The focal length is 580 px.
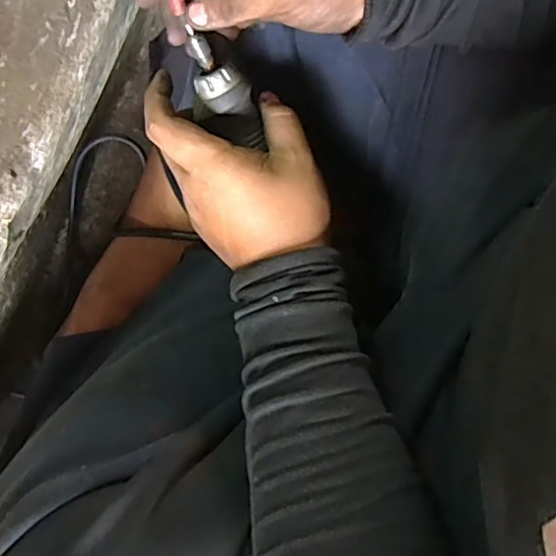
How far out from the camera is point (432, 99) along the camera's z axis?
0.345m

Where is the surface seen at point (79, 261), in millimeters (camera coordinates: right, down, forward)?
(-188, -16, 528)

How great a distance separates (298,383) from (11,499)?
16.2cm

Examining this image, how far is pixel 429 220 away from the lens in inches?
14.40

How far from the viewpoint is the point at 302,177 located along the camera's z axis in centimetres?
30.9

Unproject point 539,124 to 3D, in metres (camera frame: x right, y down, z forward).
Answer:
(0.146, -0.089, 0.339)

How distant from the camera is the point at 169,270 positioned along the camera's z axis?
0.441 m

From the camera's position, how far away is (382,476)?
0.273 meters

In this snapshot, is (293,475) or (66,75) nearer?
(293,475)

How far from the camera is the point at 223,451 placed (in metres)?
0.318

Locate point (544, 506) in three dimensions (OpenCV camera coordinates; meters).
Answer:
(0.074, 0.062, 0.188)

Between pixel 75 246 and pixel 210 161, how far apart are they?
27.7 cm

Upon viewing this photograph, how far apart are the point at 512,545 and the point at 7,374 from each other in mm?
426

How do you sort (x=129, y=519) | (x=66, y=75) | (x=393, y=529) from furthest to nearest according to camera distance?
1. (x=66, y=75)
2. (x=129, y=519)
3. (x=393, y=529)

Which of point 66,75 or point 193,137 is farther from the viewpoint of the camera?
point 66,75

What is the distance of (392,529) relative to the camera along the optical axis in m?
0.261

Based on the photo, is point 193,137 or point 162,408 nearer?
point 193,137

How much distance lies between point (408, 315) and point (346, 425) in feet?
0.324

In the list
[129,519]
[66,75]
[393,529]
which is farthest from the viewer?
[66,75]

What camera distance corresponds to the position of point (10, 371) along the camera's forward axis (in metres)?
0.499

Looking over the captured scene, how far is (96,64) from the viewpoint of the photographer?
36.6cm

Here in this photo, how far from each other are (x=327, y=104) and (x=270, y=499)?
23.2 centimetres

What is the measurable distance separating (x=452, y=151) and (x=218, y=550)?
0.249m
